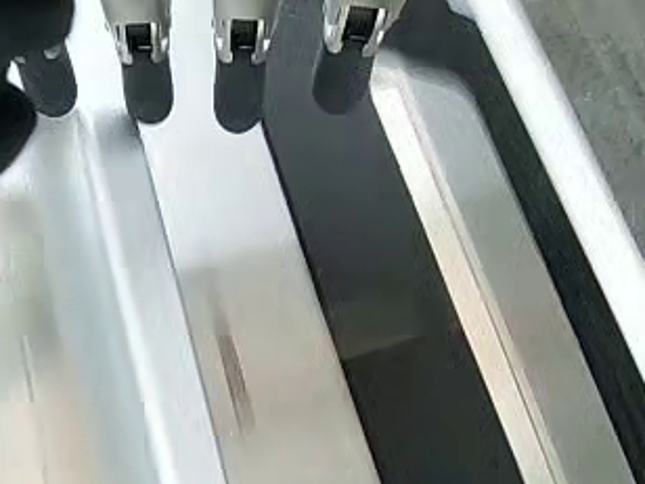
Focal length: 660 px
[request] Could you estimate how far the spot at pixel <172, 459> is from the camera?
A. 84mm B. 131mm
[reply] B
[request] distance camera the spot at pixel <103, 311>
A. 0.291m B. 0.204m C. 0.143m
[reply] C
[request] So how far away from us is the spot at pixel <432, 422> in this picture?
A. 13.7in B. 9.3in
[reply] B
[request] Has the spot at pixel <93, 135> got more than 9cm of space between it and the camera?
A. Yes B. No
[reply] A
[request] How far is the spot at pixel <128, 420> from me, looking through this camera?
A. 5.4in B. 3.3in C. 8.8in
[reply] A
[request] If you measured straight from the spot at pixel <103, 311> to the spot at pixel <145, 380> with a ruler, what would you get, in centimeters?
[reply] 2.0cm
